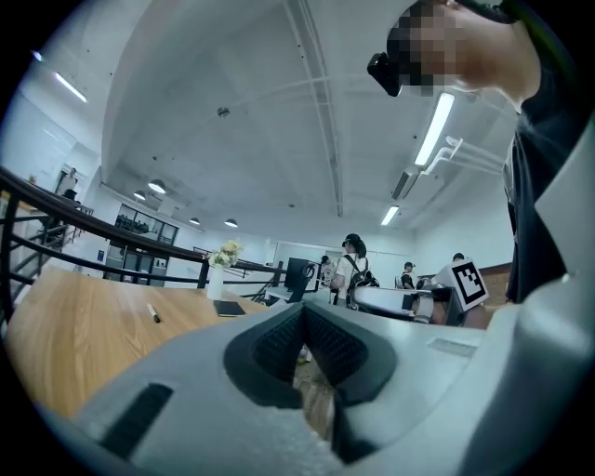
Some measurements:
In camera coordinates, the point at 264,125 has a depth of 2.34m.
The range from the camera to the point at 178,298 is 0.57m.
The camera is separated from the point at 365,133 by 2.07m.
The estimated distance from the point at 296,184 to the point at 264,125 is 2.00m.
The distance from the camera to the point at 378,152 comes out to 2.37m.
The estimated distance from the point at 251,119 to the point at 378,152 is 2.61m.
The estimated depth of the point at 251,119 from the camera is 2.22m.
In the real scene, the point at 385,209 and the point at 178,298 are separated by 5.16m, point to point.
